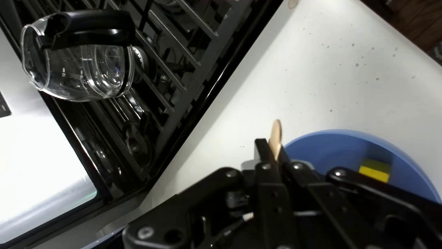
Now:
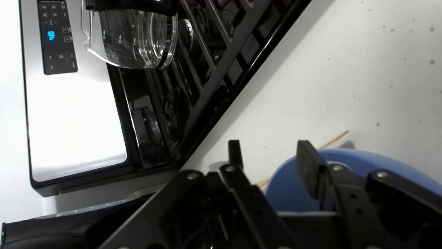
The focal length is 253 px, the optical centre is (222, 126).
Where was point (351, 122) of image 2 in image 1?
[311, 113]
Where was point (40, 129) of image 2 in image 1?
out of view
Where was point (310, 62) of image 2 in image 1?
[271, 73]
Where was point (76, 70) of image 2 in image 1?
[9, 113]
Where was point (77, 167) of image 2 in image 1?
[43, 216]
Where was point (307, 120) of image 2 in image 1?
[276, 118]
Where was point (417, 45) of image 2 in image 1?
[346, 55]
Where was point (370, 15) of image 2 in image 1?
[311, 37]
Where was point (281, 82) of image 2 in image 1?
[248, 92]
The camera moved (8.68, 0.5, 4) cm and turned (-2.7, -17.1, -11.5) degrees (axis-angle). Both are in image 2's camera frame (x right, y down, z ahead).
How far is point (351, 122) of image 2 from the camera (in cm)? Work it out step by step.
In image 1: (311, 113)
Lens distortion: small
With the camera's turn undone = (311, 113) rotated by (2.7, 17.1, 11.5) degrees = (411, 127)
Disparity in x = 411 − 351 = 60 px
Pixels from centre = 411 − 222 = 189 px
Depth = (focal length × move right − pixels from centre × move ahead) ÷ disparity = (253 × 8.68 − 189 × 4) ÷ 60 = (2196.04 − 756) ÷ 60 = 1440.04 ÷ 60 = 24.0 cm
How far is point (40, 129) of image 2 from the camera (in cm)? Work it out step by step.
In image 1: out of view, so can't triangulate
Depth ≈ 50.4 cm
